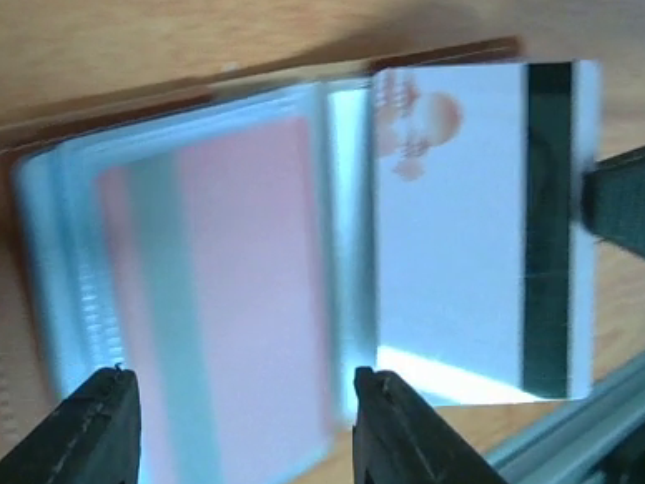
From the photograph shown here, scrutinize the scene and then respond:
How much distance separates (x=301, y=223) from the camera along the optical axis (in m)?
0.15

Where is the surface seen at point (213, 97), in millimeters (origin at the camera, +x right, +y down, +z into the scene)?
(-23, -31, 136)

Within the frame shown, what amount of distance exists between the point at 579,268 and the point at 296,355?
0.07 meters

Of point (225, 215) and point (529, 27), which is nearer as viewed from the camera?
point (225, 215)

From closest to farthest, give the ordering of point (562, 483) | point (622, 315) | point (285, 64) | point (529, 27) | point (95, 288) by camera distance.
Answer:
point (95, 288), point (285, 64), point (529, 27), point (562, 483), point (622, 315)

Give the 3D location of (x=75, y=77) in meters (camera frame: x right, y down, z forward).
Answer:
(-0.045, -0.030, 0.113)

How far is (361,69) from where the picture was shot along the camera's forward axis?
0.550 ft

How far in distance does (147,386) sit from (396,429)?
0.06 metres

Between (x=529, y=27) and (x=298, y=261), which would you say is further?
(x=529, y=27)

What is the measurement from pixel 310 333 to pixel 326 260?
0.059ft

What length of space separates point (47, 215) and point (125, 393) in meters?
0.04

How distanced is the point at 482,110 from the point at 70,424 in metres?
0.12

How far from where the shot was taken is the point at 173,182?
122mm

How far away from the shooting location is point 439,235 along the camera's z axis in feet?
0.54

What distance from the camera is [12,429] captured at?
12.0 cm

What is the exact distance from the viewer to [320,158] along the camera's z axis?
15.1 cm

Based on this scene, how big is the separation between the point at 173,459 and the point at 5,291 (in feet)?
0.17

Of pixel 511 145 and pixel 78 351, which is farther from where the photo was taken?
pixel 511 145

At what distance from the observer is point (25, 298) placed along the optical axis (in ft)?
0.38

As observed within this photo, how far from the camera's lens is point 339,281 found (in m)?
0.17

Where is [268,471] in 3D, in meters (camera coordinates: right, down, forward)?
(-0.013, 0.054, 0.160)

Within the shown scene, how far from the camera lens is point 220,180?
0.427 feet

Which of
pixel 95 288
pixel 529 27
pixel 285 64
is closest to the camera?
pixel 95 288
